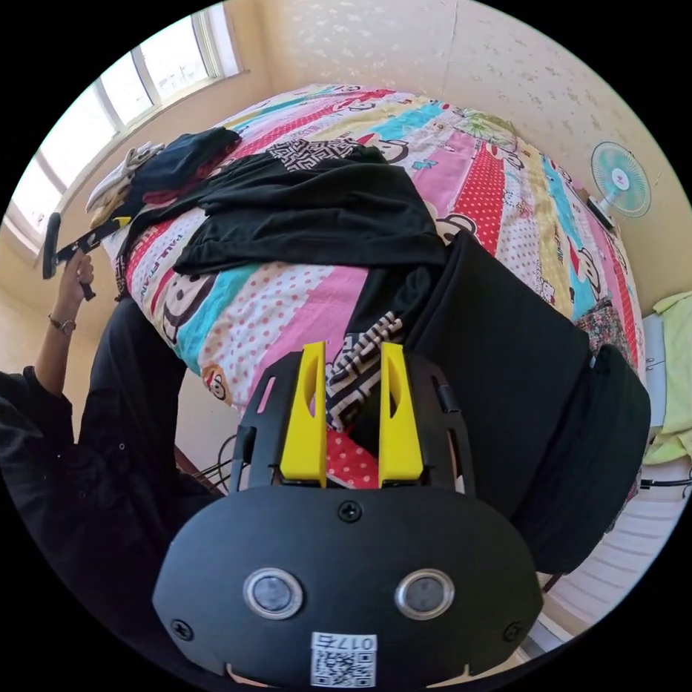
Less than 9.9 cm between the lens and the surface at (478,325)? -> No.
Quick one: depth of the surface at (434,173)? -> I'd say 36.6 cm.
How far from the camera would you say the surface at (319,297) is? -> Its depth is about 28.1 cm.
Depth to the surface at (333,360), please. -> I'd estimate 23.9 cm.
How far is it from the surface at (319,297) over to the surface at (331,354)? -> Around 8.8 cm, point to point.
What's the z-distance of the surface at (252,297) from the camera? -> The camera is 28.0 cm from the surface at (252,297).
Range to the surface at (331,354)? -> Estimated at 24.6 cm.
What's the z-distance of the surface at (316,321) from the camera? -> 26.9 cm or so.
